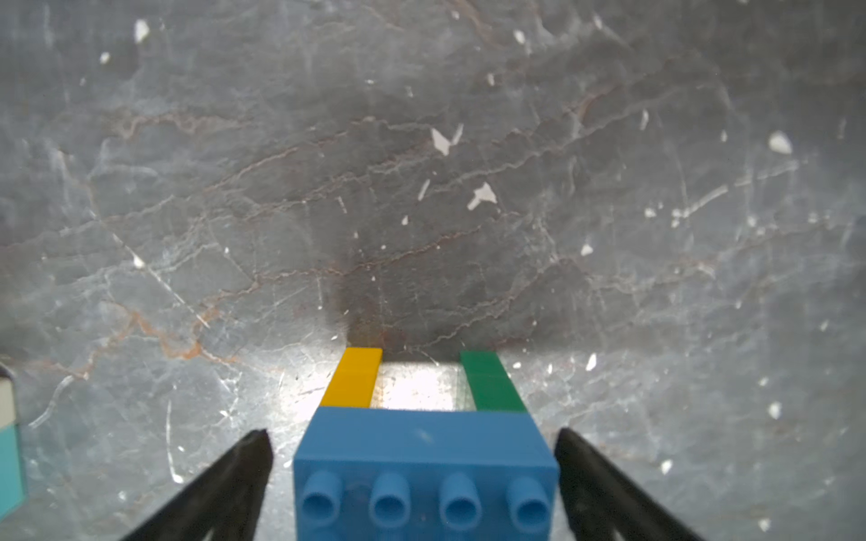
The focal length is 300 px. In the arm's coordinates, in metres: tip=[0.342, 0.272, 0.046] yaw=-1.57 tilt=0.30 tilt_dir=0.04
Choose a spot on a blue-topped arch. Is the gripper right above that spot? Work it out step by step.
Blue-topped arch: pixel (422, 450)
Where the gripper would land: (418, 443)
Error right in the picture ≈ 0.001 m
Error up in the picture ≈ 0.013 m (as if seen from straight overhead; perspective puts the point's pixel below the landing spot)
Picture right, in the arm's axes = (cos(yaw), sin(yaw)) = (cos(-1.57), sin(-1.57)) = (0.001, -1.000)
Picture up, in the arm's axes = (-sin(yaw), cos(yaw)) = (1.000, 0.001)
Move = error right · picture right + error up · picture up = 0.001 · (0.001, -1.000) + 0.013 · (1.000, 0.001) = (0.013, -0.001) m
New position = tip + move = (0.342, 0.272) + (0.013, -0.001) = (0.355, 0.271) m
Distance to move = √(0.013² + (-0.001)²) = 0.013 m
Lined up (within 0.02 m)? 0.013 < 0.02, so yes
